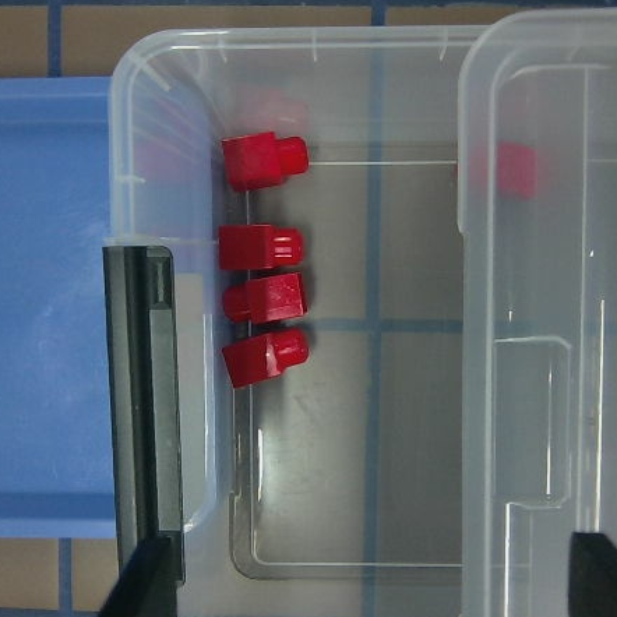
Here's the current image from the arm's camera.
<question>Relative to the hand, does the bar fall on the left or right?</question>
<answer>left</answer>
<question>What is the remaining forward travel for the fingers to reach the bar in mm? A rough figure will do.</question>
<answer>292</answer>
